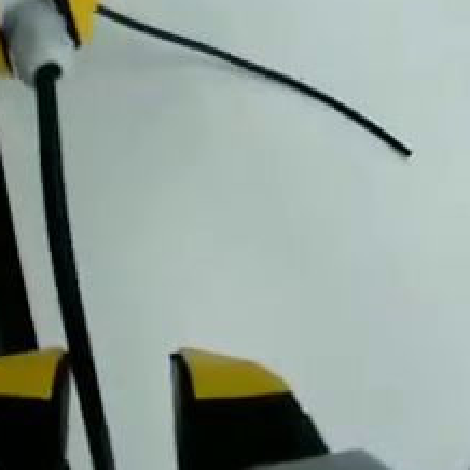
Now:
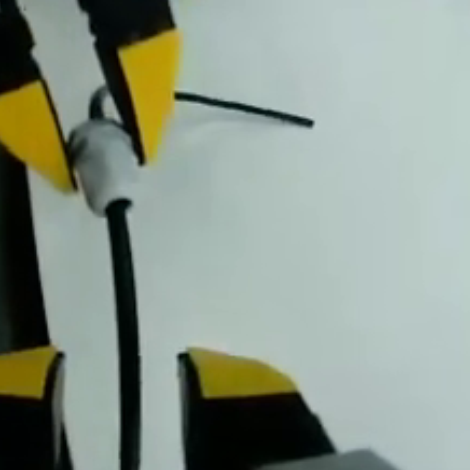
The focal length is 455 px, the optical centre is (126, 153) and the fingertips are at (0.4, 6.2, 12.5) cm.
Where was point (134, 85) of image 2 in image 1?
out of view
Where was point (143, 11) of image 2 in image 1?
out of view
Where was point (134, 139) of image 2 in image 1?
[67, 17]
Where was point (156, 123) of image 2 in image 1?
out of view
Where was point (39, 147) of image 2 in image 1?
out of view
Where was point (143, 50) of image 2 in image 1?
out of view
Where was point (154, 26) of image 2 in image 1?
out of view
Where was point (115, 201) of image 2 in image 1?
[43, 67]
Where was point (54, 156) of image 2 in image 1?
out of view
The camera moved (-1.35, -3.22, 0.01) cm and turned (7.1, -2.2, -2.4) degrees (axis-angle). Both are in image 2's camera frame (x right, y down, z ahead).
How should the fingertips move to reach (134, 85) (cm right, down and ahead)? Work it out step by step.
Same point in image 1: out of view, so can't triangulate
Depth by eye ~ 14.2 cm
Right of the camera = (x - centre x) * depth / focal length = (134 - 126) * 14.2 / 455 = 0.2 cm
Down from the camera = (y - centre y) * depth / focal length = (85 - 153) * 14.2 / 455 = -2.1 cm
From the fingertips = (right, down, depth) - fingertips = (0.2, -2.1, 14.2) - (0.4, 6.2, 12.5) = (-0.2, -8.3, 1.7) cm
Is that point where the fingertips would close? no
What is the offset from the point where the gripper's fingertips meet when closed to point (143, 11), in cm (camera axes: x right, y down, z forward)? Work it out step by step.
Same point in image 1: out of view, so can't triangulate
Depth by eye ~ 13.1 cm
Right of the camera = (x - centre x) * depth / focal length = (143 - 126) * 13.1 / 455 = 0.5 cm
Down from the camera = (y - centre y) * depth / focal length = (11 - 153) * 13.1 / 455 = -4.1 cm
From the fingertips = (right, down, depth) - fingertips = (0.5, -4.1, 13.1) - (0.4, 6.2, 12.5) = (0.1, -10.3, 0.6) cm
Is that point where the fingertips would close? no
